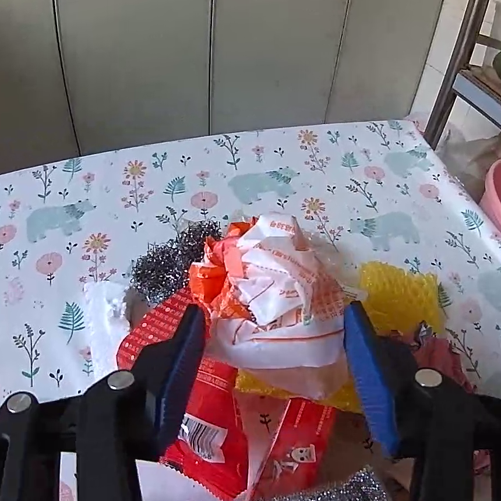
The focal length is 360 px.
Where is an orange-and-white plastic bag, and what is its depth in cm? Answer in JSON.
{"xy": [273, 300], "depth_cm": 10.8}
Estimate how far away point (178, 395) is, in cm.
7.7
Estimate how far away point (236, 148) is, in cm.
34.1
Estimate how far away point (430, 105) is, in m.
1.183
